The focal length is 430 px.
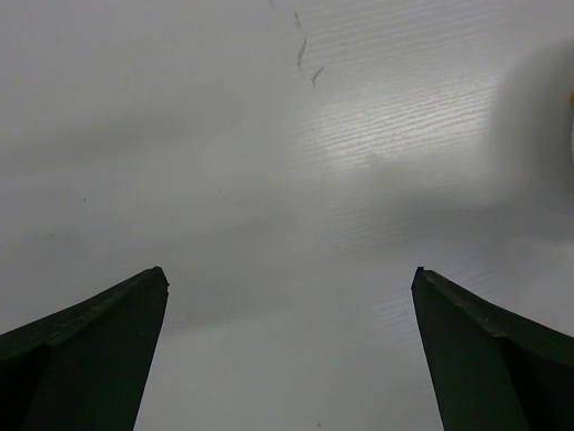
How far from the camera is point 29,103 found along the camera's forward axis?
10.97 inches

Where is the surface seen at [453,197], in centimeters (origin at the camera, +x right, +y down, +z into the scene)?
(12.2, -1.3, 31.0)

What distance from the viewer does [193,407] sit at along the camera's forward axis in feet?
1.05

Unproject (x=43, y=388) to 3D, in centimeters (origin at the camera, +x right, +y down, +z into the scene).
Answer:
(-4.6, 3.3, 8.3)

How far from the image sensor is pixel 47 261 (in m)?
0.29

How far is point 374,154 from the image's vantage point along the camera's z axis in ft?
0.99

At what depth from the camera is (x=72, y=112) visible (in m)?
0.28

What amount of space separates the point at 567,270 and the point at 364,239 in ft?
0.55

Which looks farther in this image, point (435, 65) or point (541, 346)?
point (435, 65)

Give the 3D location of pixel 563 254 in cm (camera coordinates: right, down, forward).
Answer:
(21.6, 3.0, 32.4)

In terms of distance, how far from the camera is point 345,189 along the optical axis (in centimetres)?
30.3

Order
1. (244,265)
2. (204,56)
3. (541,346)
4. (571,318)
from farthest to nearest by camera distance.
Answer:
1. (571,318)
2. (244,265)
3. (204,56)
4. (541,346)

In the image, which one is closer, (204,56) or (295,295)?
(204,56)

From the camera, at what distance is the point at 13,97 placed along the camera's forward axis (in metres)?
0.28

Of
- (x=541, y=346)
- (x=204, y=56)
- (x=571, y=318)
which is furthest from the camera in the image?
(x=571, y=318)

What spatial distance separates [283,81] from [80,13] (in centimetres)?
13.1

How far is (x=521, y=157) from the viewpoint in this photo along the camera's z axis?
0.31m

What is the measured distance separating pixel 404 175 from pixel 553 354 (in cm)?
24.3

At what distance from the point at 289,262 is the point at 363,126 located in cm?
10.9

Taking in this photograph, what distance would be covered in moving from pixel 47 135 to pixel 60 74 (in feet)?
0.13

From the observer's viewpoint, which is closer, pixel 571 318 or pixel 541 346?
pixel 541 346

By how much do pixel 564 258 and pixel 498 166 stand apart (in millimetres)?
94

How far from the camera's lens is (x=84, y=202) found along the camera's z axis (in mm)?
291
